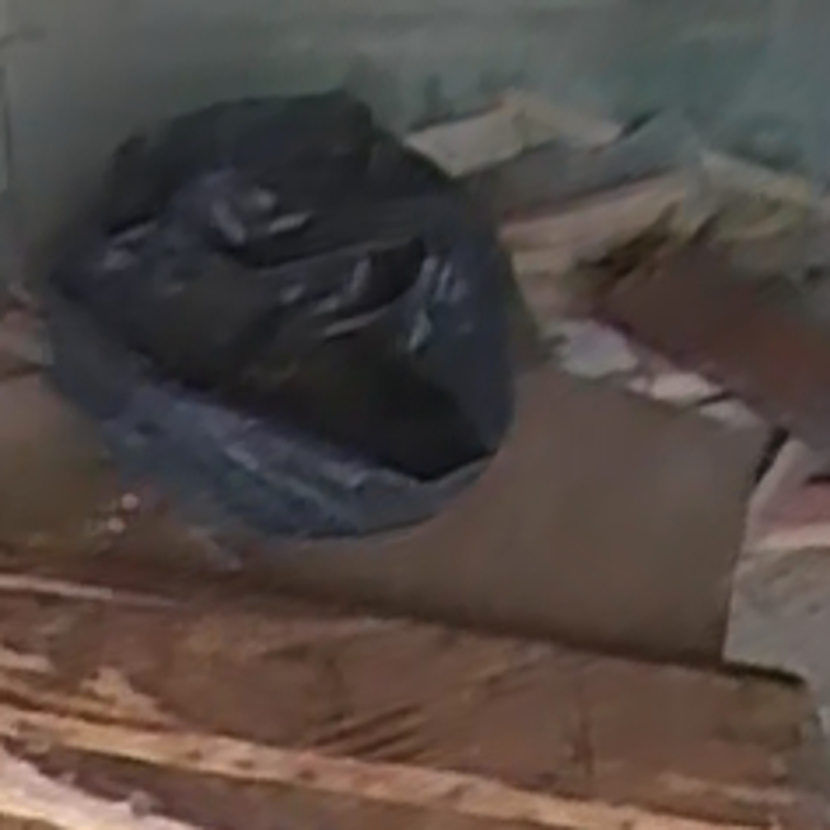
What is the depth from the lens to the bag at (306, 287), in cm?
79.4
